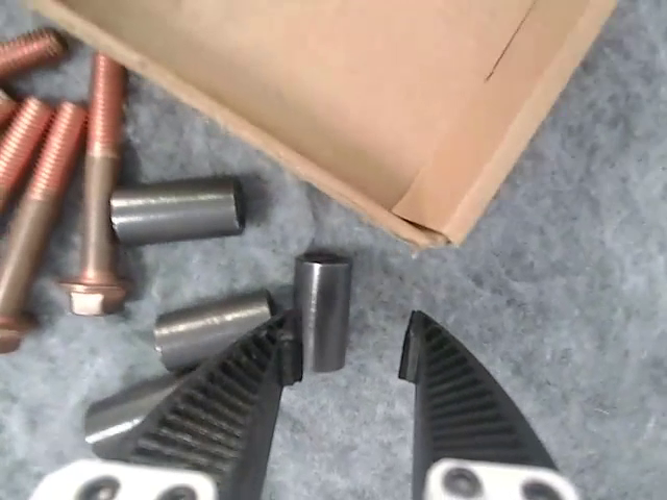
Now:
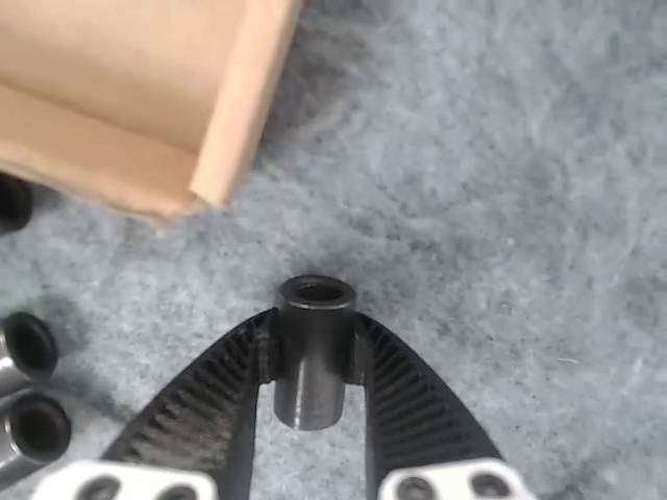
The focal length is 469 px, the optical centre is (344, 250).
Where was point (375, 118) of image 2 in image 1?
[500, 205]
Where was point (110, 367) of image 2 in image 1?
hidden
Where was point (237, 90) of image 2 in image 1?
[486, 178]
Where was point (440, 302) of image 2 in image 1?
[519, 349]
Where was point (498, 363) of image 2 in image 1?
[551, 404]
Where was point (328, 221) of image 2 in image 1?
[451, 271]
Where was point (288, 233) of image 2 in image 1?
[420, 275]
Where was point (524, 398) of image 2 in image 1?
[565, 437]
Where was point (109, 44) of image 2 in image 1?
[334, 119]
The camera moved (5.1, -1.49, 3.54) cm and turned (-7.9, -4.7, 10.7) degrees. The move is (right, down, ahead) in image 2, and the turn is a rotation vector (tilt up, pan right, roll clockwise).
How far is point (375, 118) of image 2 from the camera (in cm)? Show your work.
Same point in image 1: (500, 205)
Lens distortion: small
With the camera's turn undone = (500, 205) rotated by (7.9, 4.7, -10.7) degrees = (531, 102)
Disparity in x = 531 - 375 = 156 px
Pixels from centre = 531 - 344 = 187 px
Depth = (focal length * move right - pixels from centre * move ahead) / disparity = (469 * 5.1 - 187 * 3.54) / 156 = (2391.9 - 661.98) / 156 = 1729.92 / 156 = 11.1 cm
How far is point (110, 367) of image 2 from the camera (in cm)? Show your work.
Same point in image 1: hidden, so can't triangulate
Estimated depth: about 12.4 cm
